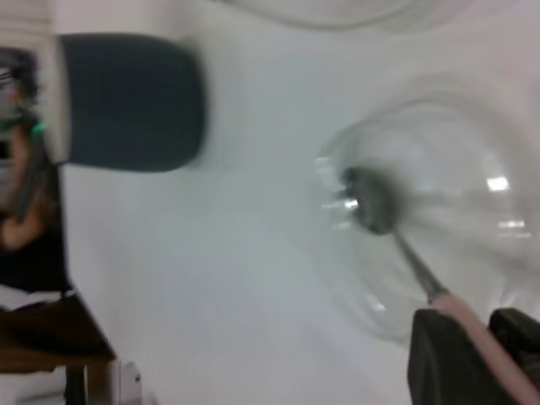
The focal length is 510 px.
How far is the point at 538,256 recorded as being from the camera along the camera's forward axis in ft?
0.470

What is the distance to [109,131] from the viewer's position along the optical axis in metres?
0.311

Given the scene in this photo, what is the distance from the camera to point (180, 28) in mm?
351

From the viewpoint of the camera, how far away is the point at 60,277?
1.897 meters

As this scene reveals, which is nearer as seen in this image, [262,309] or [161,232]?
[262,309]

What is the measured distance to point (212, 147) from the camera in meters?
0.323

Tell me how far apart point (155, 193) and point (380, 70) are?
0.279 m

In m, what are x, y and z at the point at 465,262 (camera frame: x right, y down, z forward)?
(0.064, 0.018, 0.165)

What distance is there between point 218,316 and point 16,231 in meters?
1.473

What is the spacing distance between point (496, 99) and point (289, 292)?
142mm

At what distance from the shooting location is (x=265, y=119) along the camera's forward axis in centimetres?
26.4

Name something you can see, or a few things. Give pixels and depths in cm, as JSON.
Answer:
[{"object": "lid", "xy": [439, 212], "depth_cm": 17.2}]

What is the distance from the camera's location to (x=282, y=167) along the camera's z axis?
0.254 m

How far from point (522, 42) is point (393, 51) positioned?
0.049 m

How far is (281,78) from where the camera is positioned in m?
0.247

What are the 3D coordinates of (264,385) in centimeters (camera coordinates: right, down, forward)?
(-0.1, 10.0, 29.0)

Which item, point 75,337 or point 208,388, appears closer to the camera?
point 208,388

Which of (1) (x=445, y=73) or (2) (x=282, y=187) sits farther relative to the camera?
(2) (x=282, y=187)
